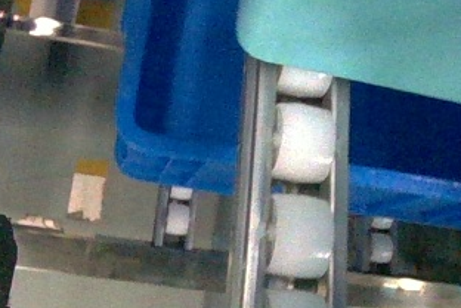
How wide is the white rollers from the gripper's point of view? Tell me briefly.
Answer:
Edge to edge, the white rollers spans 24 mm.
So how far away from us is the white rollers in this picture? Tell me briefly.
Answer:
From the viewpoint of this photo, the white rollers is 222 mm away.
